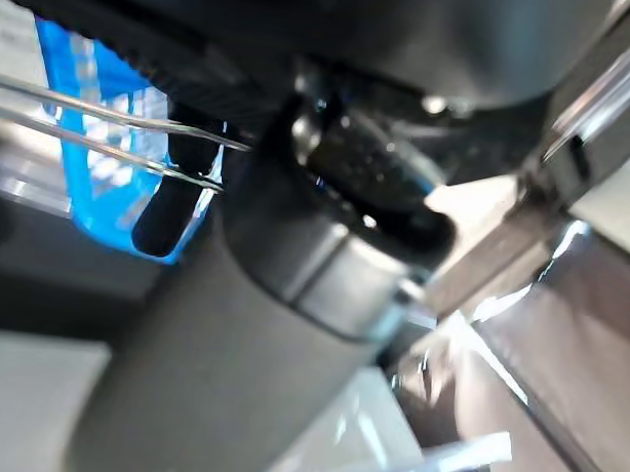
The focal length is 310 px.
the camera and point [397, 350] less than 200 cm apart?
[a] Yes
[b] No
[a] Yes
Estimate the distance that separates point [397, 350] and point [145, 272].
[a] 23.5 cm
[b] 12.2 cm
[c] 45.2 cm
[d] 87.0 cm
[d] 87.0 cm
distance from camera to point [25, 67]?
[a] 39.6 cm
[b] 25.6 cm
[a] 39.6 cm
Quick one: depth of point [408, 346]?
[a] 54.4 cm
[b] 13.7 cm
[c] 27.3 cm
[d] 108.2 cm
[d] 108.2 cm
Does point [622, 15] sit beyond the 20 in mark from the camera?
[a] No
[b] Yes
[b] Yes
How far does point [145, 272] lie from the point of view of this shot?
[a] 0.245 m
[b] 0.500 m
[b] 0.500 m
